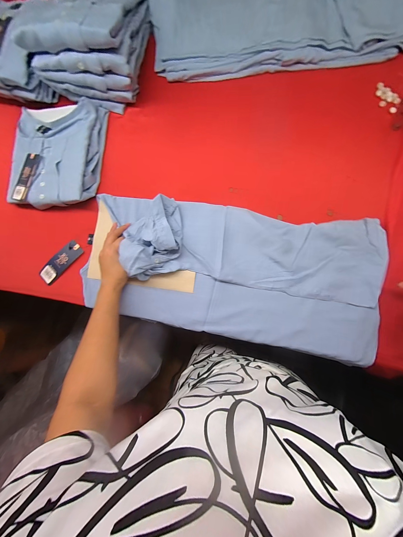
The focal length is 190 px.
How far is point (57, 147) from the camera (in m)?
0.47
